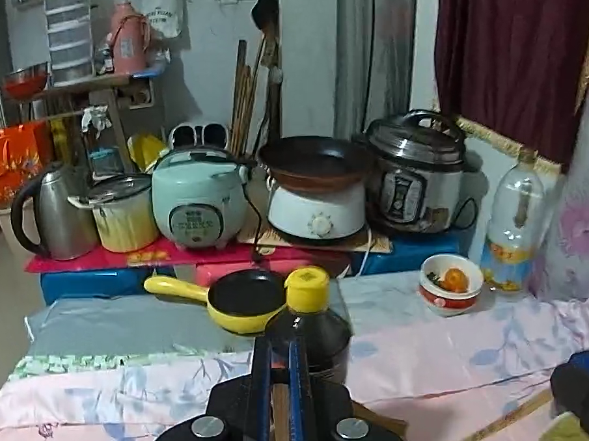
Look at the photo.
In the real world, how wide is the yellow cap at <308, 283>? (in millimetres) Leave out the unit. 32
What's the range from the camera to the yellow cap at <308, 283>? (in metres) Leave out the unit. 0.311
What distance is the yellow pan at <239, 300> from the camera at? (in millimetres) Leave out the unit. 683
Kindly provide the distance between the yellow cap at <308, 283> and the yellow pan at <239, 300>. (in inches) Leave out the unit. 15.3
